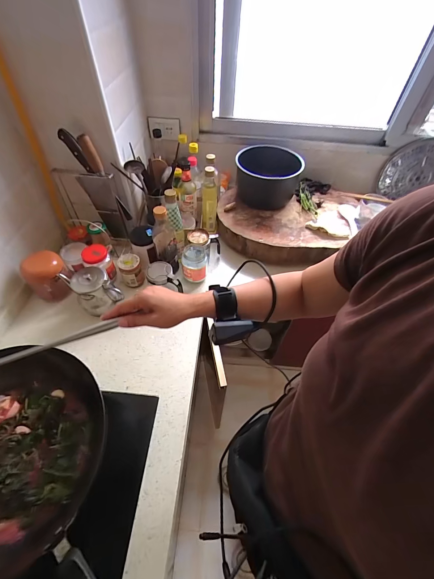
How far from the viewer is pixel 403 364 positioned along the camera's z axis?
0.632 feet

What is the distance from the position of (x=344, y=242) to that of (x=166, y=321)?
0.705 m

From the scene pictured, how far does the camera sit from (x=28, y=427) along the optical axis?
528 millimetres

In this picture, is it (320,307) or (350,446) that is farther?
(320,307)

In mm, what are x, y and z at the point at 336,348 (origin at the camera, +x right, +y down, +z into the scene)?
(116, 57, 261)

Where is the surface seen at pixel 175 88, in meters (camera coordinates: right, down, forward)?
(-0.130, -0.639, 0.849)

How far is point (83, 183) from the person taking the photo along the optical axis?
0.808 meters

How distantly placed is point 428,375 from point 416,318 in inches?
1.60

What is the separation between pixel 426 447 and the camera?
0.171 metres

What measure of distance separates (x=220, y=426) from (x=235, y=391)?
18.2cm

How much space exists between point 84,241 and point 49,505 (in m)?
0.710

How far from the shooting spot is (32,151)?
0.778m

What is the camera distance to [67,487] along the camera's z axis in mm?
473

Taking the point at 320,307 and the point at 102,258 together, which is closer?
the point at 320,307

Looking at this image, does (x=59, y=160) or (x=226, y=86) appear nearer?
(x=59, y=160)

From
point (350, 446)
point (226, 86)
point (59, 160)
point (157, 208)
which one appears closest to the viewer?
point (350, 446)

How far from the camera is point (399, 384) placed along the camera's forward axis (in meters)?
0.193

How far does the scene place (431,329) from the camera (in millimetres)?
181

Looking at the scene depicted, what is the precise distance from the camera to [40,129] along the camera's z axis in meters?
0.728

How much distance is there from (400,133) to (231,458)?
45.77 inches

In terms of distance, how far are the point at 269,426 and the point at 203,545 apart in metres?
0.936

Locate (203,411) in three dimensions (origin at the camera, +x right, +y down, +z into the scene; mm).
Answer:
(-67, 585, 1279)

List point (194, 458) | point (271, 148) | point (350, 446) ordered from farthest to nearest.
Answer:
point (194, 458), point (271, 148), point (350, 446)
